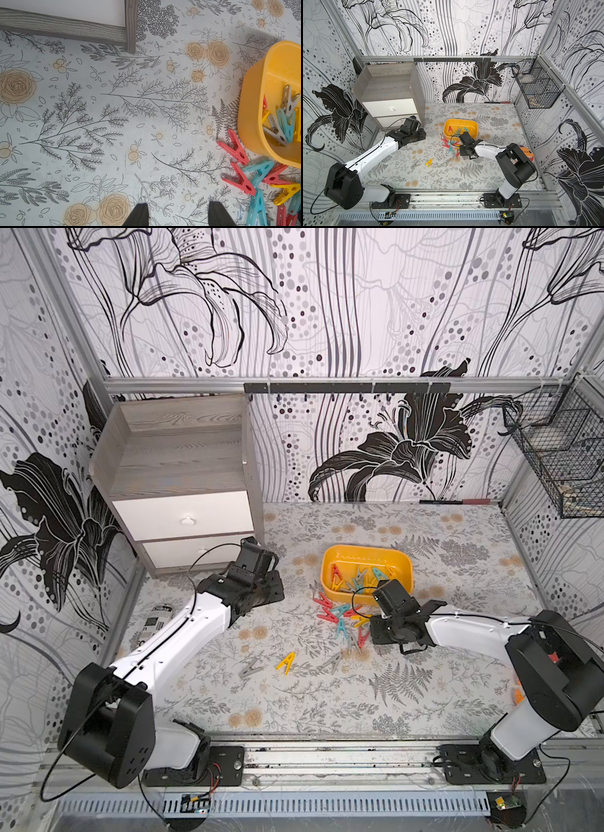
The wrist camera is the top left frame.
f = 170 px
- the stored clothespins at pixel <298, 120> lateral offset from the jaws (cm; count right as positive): 21
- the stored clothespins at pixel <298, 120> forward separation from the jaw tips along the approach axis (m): 0.18
